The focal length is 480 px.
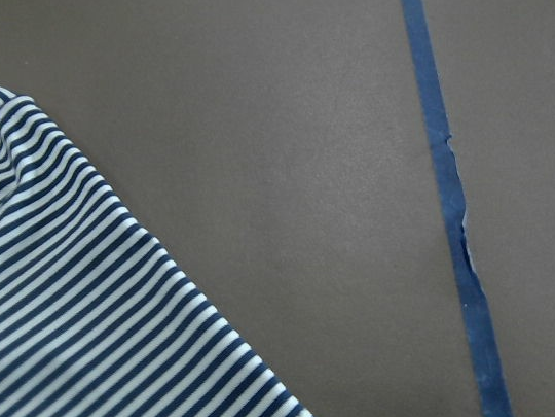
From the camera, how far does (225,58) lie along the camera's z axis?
230 mm

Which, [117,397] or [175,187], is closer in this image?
[117,397]

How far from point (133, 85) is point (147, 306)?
108 millimetres

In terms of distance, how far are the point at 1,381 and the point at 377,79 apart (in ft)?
0.649

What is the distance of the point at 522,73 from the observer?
22.0cm

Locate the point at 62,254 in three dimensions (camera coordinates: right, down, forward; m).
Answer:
(-0.086, 0.019, 0.188)

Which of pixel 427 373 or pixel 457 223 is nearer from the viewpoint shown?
pixel 427 373

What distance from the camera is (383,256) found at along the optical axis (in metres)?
0.189

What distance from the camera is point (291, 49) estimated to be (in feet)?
0.755

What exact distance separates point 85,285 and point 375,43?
170mm

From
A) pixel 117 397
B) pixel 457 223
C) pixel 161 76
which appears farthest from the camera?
pixel 161 76

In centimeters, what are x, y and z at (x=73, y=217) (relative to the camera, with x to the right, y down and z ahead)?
(-8.4, 0.4, 19.5)

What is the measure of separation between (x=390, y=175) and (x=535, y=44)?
100 millimetres

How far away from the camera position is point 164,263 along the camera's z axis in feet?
0.603

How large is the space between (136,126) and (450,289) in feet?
0.498

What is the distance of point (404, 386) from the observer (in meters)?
0.170

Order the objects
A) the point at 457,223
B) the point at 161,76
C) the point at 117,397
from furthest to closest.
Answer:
the point at 161,76, the point at 457,223, the point at 117,397

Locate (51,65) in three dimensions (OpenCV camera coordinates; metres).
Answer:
(-0.112, -0.071, 0.233)

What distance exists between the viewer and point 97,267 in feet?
0.609

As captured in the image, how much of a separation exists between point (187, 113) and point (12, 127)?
0.254ft

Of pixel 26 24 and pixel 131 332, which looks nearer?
pixel 131 332

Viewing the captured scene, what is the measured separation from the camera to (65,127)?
0.720 feet

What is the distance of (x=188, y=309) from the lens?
177 millimetres
